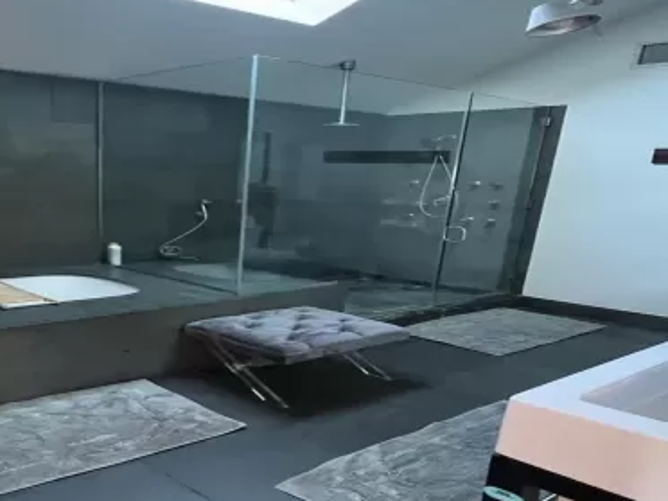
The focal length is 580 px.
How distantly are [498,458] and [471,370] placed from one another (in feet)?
6.86

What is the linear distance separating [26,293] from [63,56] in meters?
1.38

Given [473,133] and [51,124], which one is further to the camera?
[473,133]

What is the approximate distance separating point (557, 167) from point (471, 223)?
0.88 m

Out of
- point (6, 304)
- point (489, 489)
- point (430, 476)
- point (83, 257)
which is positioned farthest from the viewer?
point (83, 257)

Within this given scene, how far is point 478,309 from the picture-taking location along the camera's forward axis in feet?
16.3

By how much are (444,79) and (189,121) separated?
7.36ft

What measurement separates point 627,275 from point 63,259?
4.26m

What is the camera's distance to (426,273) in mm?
5100

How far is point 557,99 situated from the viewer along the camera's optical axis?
4.96 meters

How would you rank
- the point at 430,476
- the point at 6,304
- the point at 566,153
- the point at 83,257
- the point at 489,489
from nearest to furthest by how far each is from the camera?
the point at 489,489, the point at 430,476, the point at 6,304, the point at 83,257, the point at 566,153

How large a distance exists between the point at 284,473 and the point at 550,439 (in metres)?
1.16

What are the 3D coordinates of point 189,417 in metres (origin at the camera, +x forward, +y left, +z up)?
(2.44, 0.61, -0.70)

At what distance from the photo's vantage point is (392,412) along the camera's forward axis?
8.82 ft

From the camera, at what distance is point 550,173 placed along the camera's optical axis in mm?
5104

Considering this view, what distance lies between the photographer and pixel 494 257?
5267mm

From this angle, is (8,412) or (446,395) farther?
(446,395)

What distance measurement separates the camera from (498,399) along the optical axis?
2.95 m

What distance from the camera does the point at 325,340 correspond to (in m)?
2.73

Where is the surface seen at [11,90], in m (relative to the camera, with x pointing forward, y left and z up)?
(3.30, 1.87, 0.93)

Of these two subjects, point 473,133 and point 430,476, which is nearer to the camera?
point 430,476

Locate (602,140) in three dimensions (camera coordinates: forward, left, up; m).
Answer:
(4.76, -2.22, 0.91)

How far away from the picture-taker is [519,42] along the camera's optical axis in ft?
15.1
